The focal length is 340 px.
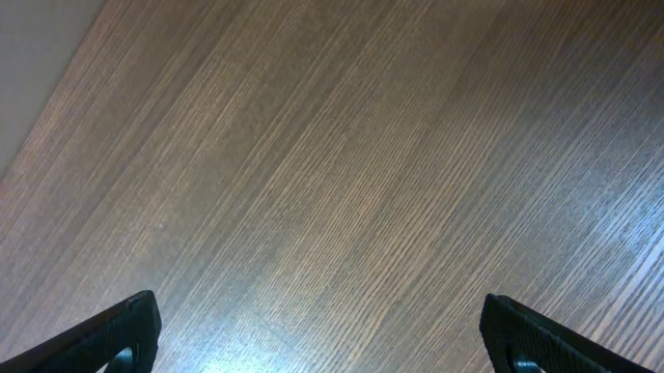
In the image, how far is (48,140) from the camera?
1.106 feet

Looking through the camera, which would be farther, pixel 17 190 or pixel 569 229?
pixel 17 190

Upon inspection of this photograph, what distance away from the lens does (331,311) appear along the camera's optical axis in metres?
0.267

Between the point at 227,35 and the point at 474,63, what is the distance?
0.711 ft

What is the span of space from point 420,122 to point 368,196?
7.1 centimetres

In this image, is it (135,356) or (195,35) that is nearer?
(135,356)

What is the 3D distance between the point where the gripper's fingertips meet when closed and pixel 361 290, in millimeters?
178

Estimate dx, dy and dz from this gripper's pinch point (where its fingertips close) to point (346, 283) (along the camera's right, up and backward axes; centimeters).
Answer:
(1.4, -4.3, -17.2)

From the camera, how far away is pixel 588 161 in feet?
0.791

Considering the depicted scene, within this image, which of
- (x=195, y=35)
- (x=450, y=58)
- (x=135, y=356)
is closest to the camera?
(x=135, y=356)

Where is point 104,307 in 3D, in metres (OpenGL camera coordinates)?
(-0.207, -0.113, -0.307)

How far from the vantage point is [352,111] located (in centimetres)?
27.9

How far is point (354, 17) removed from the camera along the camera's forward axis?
0.938ft

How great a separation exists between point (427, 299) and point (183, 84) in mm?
284

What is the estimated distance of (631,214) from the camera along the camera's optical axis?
0.764 feet

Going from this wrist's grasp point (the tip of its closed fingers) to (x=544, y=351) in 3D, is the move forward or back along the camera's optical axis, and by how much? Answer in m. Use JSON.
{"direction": "back", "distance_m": 0.025}

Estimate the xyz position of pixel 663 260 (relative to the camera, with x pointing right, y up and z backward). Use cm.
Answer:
(22.7, -5.1, -22.7)

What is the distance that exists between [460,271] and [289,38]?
0.239 m

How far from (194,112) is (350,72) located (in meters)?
0.146

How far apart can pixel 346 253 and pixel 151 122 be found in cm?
21.8

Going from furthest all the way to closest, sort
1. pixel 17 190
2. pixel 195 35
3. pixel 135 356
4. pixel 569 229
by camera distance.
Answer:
pixel 17 190
pixel 195 35
pixel 569 229
pixel 135 356

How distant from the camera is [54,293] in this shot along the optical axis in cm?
31.9

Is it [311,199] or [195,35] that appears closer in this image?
[311,199]

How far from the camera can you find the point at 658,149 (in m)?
0.233

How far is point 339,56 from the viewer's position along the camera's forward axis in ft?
0.936

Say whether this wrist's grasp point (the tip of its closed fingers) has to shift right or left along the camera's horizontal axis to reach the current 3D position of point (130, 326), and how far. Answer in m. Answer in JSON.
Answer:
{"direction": "left", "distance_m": 0.047}

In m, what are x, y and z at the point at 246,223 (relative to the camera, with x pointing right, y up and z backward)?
(-0.071, -0.033, -0.288)
